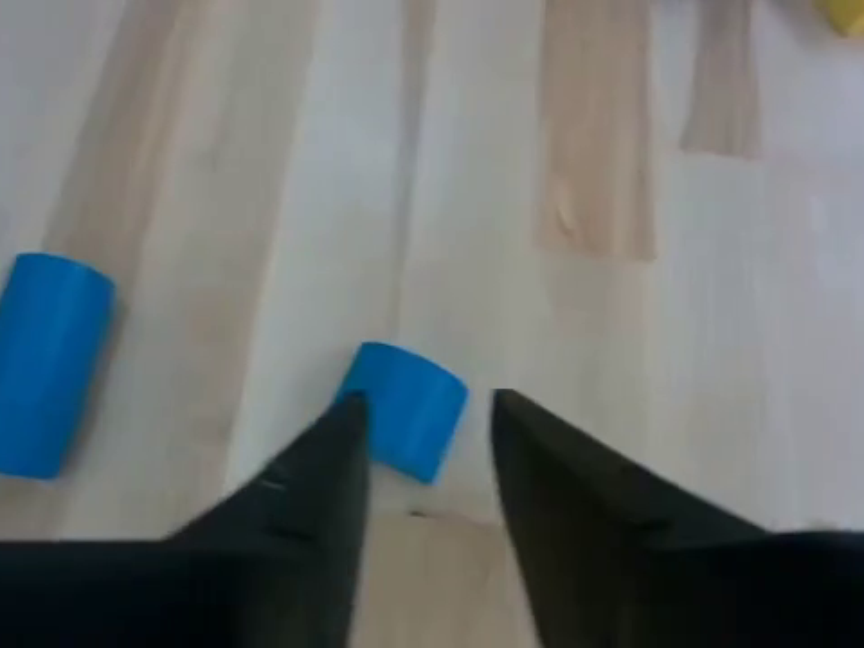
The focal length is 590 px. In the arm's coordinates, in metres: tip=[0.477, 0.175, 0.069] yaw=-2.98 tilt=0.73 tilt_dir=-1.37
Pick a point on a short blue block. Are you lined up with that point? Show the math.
Short blue block: at (405, 413)
Spot straight below the gripper: (431, 465)
Error right in the image ≈ -0.007 m
Error up in the image ≈ 0.014 m
Image right, in the arm's axes = (cos(yaw), sin(yaw)) = (cos(-2.98), sin(-2.98)) = (-0.987, -0.161)
Image up, in the arm's axes = (-sin(yaw), cos(yaw)) = (0.161, -0.987)
Move = error right × image right + error up × image up = -0.007 × (-0.987, -0.161) + 0.014 × (0.161, -0.987) = (0.009, -0.013) m
Goal = tip + move = (0.477, 0.175) + (0.009, -0.013) = (0.486, 0.162) m
Length of the move = √(0.009² + (-0.013)²) = 0.016 m
Lined up (within 0.02 m)? 0.016 < 0.02, so yes
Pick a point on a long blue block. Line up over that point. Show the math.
Long blue block: at (27, 366)
Spot straight below the gripper: (431, 465)
Error right in the image ≈ -0.111 m
Error up in the image ≈ 0.023 m
Image right, in the arm's axes = (cos(yaw), sin(yaw)) = (cos(-2.98), sin(-2.98)) = (-0.987, -0.161)
Image up, in the arm's axes = (-sin(yaw), cos(yaw)) = (0.161, -0.987)
Move = error right × image right + error up × image up = -0.111 × (-0.987, -0.161) + 0.023 × (0.161, -0.987) = (0.113, -0.005) m
Goal = tip + move = (0.477, 0.175) + (0.113, -0.005) = (0.590, 0.170) m
Length of the move = √(0.113² + (-0.005)²) = 0.113 m
Lined up already (within 0.02 m)? 0.113 ≥ 0.02, so no
